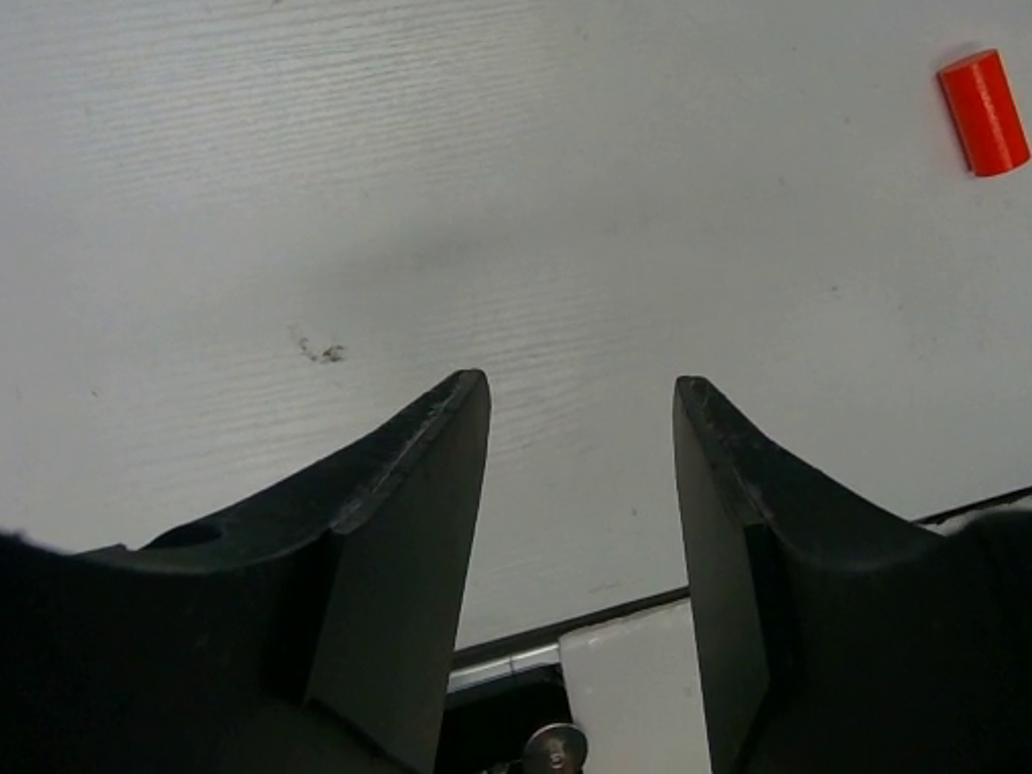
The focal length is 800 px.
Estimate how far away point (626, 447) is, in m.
0.340
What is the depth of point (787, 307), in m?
0.347
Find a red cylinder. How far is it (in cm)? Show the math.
Position in the image: (976, 84)
Opposite edges: (966, 59), (1003, 170)
Size in the image = √((1003 - 966)² + (170 - 59)²) = 117 px
Actual size ≈ 5.0 cm
Distance from the camera = focal length × actual size / size in the image = 800 × 5.0 / 117 = 34.2 cm
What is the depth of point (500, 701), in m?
0.348
